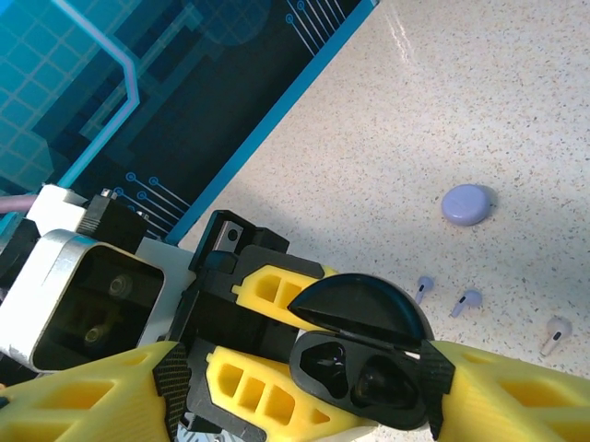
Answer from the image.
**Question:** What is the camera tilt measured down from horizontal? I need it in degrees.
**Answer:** 42

